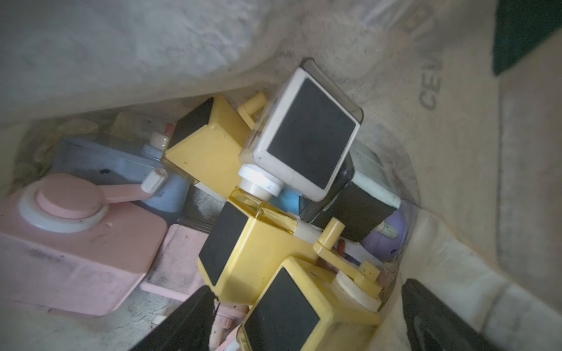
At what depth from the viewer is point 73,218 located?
0.125 m

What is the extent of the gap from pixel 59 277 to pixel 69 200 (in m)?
0.044

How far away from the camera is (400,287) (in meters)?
0.108

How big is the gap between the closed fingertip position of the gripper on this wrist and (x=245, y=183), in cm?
6.1

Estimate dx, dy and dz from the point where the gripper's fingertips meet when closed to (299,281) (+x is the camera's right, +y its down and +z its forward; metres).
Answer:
(0.002, -0.001, 0.008)

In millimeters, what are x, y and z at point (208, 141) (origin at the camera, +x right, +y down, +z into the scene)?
(-53, -25, 137)

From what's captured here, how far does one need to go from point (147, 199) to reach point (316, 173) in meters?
0.143

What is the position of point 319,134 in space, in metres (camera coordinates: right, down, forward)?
(0.019, -0.023, 0.110)

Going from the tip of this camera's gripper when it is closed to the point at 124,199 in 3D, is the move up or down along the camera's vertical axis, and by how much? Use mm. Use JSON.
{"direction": "up", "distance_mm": 37}

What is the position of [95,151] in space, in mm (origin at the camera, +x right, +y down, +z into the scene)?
(-151, -21, 156)

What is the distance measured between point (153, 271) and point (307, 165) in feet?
0.486

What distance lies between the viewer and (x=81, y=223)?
0.128 m

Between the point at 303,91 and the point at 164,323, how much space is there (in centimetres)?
11.3

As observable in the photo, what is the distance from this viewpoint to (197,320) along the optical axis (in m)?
0.087

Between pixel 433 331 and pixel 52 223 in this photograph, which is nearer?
pixel 433 331

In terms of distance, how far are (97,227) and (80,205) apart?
1.8cm

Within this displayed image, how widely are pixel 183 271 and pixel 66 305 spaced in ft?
0.225

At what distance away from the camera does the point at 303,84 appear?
10.3 centimetres

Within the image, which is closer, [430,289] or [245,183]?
[430,289]

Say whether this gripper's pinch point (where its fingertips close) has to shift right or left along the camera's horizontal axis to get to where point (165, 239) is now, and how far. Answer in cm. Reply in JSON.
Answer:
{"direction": "left", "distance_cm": 10.4}

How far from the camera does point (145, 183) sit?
6.17 inches

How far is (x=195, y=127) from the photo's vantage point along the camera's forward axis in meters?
0.136

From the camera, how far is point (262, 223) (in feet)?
0.357

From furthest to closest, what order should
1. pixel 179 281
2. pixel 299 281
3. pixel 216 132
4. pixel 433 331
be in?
pixel 179 281, pixel 216 132, pixel 299 281, pixel 433 331

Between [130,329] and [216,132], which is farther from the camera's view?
[130,329]

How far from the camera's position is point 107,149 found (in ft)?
0.520

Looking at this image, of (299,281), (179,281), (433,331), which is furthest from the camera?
(179,281)
